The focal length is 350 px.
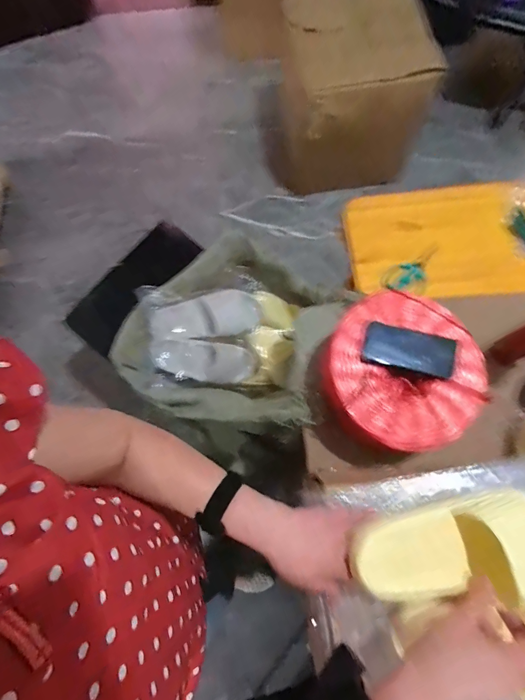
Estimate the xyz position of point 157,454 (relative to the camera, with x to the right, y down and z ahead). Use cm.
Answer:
(-11.5, 11.4, 37.7)

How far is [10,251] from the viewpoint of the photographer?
1.675m

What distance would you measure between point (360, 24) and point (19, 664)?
203.6cm

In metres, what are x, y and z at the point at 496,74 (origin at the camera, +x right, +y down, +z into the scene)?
(1.064, -1.250, 1.679)

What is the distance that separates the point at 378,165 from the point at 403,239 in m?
1.103

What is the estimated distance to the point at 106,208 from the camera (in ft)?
5.834

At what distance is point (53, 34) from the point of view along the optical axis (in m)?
1.821

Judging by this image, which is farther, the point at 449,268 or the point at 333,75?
the point at 333,75

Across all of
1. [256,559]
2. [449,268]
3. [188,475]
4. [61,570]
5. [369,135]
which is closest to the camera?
[61,570]

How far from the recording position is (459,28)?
163.1 centimetres

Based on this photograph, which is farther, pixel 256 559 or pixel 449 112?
pixel 449 112

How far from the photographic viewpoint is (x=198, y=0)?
1.945m

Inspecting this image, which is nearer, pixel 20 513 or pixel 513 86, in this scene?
pixel 20 513

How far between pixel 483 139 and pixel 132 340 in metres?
1.792

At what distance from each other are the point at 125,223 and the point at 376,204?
128.8 cm

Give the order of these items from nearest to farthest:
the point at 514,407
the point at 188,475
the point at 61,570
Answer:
the point at 61,570, the point at 188,475, the point at 514,407

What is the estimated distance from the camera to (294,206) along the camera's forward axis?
5.657 ft

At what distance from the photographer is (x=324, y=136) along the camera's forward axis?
1606 millimetres

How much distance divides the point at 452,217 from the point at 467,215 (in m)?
0.042

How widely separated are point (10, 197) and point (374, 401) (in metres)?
1.853

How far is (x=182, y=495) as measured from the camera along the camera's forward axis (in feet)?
1.236

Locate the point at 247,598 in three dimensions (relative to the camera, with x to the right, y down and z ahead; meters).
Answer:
(-0.052, 0.864, 1.180)

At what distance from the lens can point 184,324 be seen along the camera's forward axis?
855 millimetres
